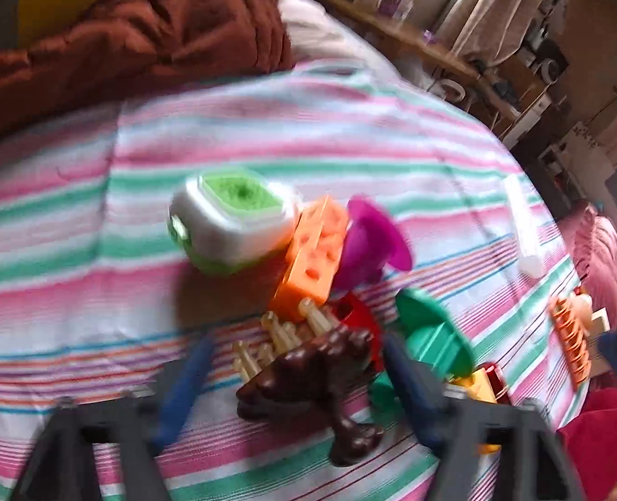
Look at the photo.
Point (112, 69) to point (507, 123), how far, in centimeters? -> 209.5 cm or so.
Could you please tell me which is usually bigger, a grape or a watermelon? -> A watermelon.
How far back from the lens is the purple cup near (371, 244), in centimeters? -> 15.7 cm, roughly.
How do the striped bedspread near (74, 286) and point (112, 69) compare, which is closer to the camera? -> The striped bedspread near (74, 286) is nearer.
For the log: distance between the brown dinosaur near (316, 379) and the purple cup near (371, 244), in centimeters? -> Roughly 8.7 cm in a straight line.
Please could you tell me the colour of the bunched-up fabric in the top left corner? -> The bunched-up fabric is a rusty reddish-brown.
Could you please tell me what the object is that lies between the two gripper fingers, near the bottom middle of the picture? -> It looks like a dark brown toy animal with pale spikes along its back, perhaps a dinosaur.
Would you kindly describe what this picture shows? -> A gripper is reaching towards a small group of colourful toys and other small objects on a striped cloth, with a cluttered room in the background.
